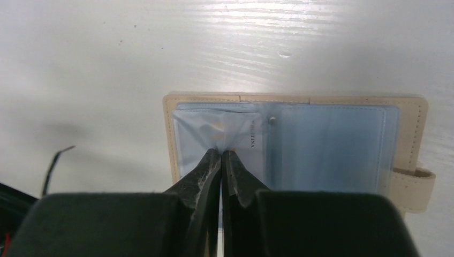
Under 200 millimeters from my fingertips to the small tan bifold card holder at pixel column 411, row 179? Answer yes or no. Answer: Yes.
